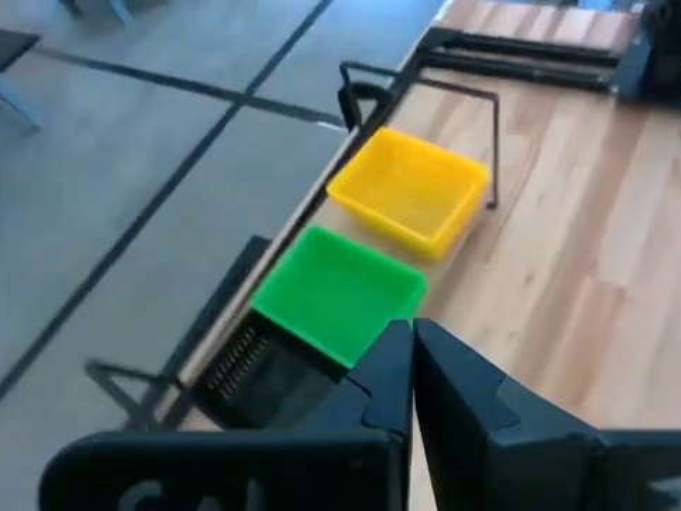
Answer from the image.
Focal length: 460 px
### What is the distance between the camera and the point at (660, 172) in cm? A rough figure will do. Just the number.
56

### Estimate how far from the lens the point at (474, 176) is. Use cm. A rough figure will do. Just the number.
50

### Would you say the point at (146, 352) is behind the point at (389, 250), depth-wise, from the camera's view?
Yes

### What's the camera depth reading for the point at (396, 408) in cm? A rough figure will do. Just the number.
6

